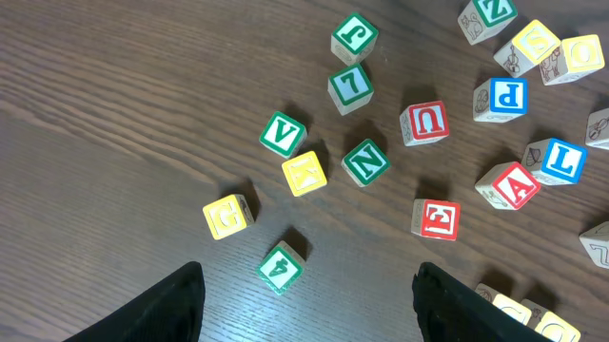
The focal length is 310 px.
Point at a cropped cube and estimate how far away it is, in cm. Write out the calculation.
Position in the image: (356, 33)
Opposite edges: (337, 56), (369, 24)
Span in the image = √((369 − 337)² + (56 − 24)²) = 45 px
Real span ≈ 3.9 cm
Depth = focal length × real span / span in the image = 310 × 3.9 / 45 = 26.9 cm
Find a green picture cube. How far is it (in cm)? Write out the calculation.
Position in the image: (364, 162)
Opposite edges: (350, 176), (380, 151)
Span in the image = √((380 − 350)² + (176 − 151)²) = 39 px
Real span ≈ 3.2 cm
Depth = focal length × real span / span in the image = 310 × 3.2 / 39 = 25.4 cm
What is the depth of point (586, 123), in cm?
27.8
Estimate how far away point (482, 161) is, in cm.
28.0
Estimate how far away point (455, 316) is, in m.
0.071
